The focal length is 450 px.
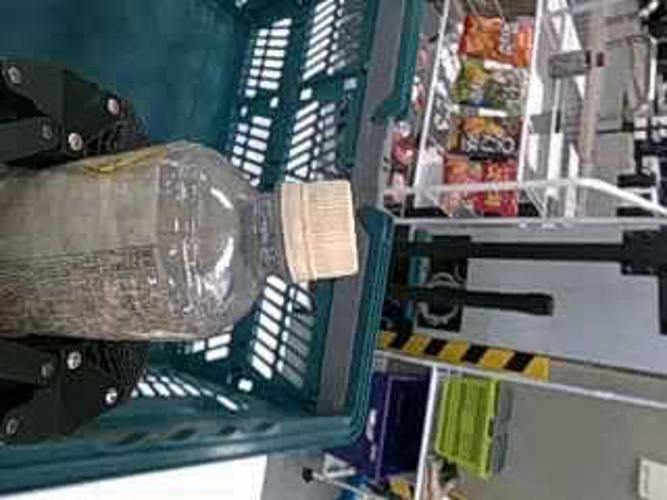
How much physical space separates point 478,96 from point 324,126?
1.152 meters

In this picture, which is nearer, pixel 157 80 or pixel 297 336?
pixel 297 336

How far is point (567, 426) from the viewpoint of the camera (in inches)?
69.99

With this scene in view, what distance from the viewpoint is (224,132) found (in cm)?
52.7

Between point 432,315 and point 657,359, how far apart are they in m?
0.909

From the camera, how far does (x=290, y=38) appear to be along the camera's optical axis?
0.485 meters

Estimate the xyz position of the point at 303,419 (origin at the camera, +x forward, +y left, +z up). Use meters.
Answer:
(0.296, 0.020, -0.111)

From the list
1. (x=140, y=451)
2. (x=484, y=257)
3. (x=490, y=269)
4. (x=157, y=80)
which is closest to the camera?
(x=140, y=451)

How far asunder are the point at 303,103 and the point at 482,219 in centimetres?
103.2

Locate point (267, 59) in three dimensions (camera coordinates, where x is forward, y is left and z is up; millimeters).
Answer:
(504, 74, 215)

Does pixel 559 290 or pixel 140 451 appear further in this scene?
pixel 559 290

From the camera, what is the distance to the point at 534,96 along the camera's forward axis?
4.022ft

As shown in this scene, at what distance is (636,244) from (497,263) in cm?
103.2

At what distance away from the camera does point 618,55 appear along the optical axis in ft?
21.909

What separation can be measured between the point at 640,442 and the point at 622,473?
130 millimetres

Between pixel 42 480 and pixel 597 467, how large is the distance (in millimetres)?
1988

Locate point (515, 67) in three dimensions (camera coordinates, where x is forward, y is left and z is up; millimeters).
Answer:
(1451, -577, 580)

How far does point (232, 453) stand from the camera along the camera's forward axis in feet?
0.808

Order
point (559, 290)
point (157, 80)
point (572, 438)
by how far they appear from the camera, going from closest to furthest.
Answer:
point (157, 80) → point (572, 438) → point (559, 290)

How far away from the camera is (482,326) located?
2.093 m

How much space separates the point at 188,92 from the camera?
489 mm

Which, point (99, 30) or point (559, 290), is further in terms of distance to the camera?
point (559, 290)

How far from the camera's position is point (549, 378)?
1.863 m
